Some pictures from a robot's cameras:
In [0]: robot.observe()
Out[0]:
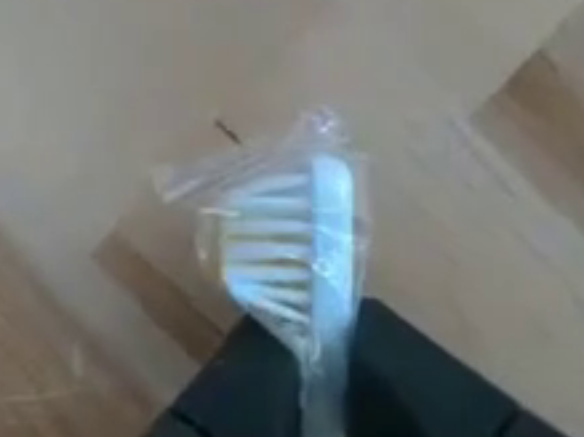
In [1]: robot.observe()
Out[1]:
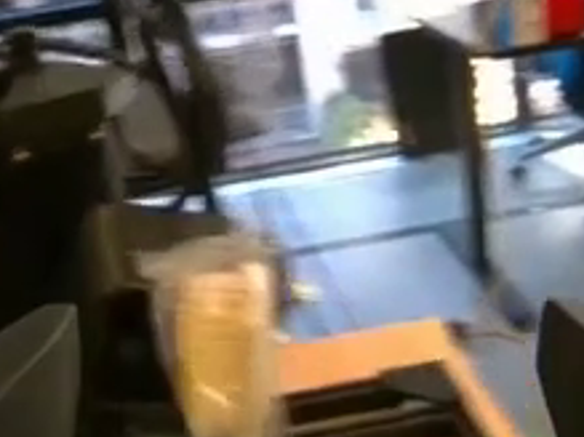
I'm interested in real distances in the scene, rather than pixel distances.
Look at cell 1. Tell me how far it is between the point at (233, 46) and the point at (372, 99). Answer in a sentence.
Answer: The point at (233, 46) and the point at (372, 99) sit about 67.8 centimetres from each other.
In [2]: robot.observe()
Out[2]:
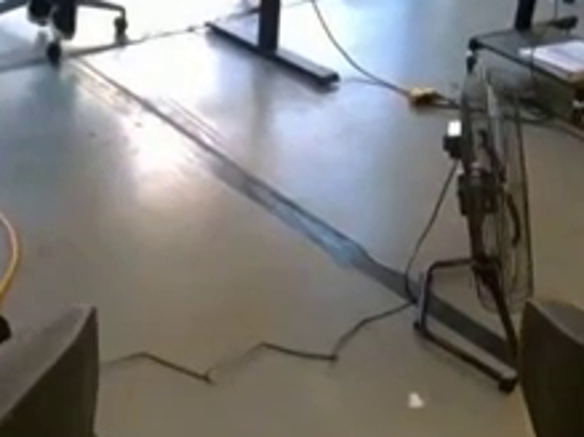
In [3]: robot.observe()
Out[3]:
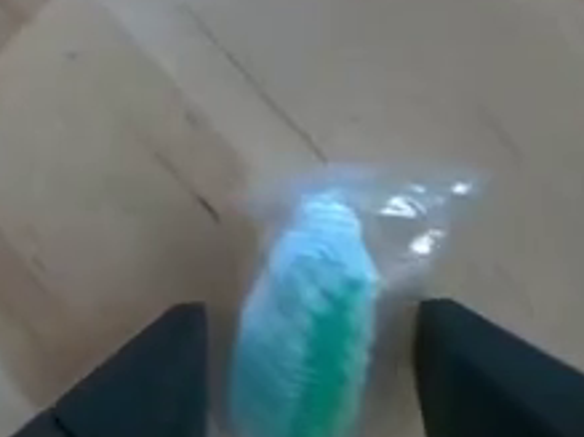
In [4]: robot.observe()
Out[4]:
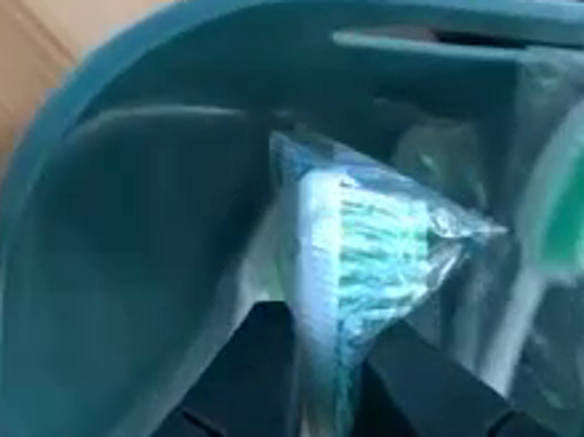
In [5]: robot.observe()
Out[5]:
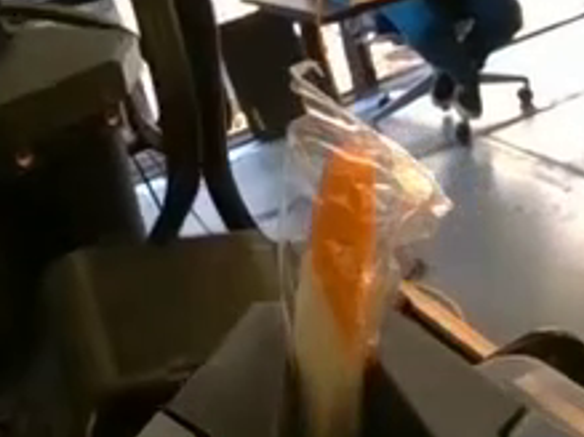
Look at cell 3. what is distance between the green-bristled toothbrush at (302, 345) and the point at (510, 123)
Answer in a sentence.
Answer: The Euclidean distance from the green-bristled toothbrush at (302, 345) to the point at (510, 123) measures 3.7 centimetres.
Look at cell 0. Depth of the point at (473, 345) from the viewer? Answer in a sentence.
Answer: From the lens, the point at (473, 345) is about 10.6 centimetres away.
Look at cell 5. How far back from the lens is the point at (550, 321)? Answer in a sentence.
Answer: The point at (550, 321) lies at roughly 216.3 centimetres from the camera.
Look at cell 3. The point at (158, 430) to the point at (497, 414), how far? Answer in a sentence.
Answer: distance from the point at (158, 430) to the point at (497, 414) is roughly 3.2 centimetres
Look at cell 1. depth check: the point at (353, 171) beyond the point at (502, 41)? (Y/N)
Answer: Y.
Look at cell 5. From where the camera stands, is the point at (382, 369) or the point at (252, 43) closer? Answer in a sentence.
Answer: Depth-wise, of the point at (382, 369) and the point at (252, 43), the nearer is the point at (382, 369).
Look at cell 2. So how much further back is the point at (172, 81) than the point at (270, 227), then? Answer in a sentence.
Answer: Along the viewing axis, the point at (172, 81) lies beyond the point at (270, 227) by 82.4 centimetres.
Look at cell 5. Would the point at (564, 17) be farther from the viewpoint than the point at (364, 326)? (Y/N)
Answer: Y.
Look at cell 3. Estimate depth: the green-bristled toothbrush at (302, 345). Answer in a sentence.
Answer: The distance from the camera to the green-bristled toothbrush at (302, 345) is 10.4 centimetres.
